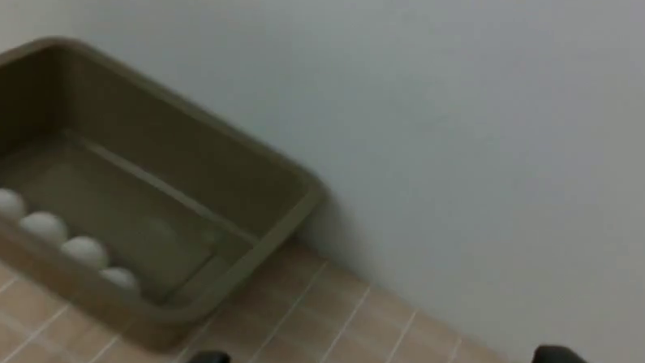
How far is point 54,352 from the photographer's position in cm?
55.1

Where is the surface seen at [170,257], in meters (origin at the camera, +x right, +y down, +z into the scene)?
(-0.133, 0.067, 0.650)

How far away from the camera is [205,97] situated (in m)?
0.676

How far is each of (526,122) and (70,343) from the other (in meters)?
0.378

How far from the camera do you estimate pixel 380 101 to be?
23.26 inches

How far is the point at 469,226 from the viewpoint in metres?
0.610

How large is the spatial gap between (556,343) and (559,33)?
0.277 metres

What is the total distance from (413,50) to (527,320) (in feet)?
0.840

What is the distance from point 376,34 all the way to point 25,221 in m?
0.312

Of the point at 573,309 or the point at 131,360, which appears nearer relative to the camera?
the point at 131,360

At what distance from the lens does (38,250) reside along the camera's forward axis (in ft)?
1.672

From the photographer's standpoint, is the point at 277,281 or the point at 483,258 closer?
the point at 483,258

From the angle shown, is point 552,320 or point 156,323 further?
point 552,320

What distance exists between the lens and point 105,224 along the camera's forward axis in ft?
2.165

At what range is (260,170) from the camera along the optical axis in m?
0.659

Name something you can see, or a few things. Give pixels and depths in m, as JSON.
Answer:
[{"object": "box", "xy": [165, 141], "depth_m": 0.692}]

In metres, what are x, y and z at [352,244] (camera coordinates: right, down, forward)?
(0.028, 0.059, 0.681)

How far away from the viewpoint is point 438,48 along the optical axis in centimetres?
54.5
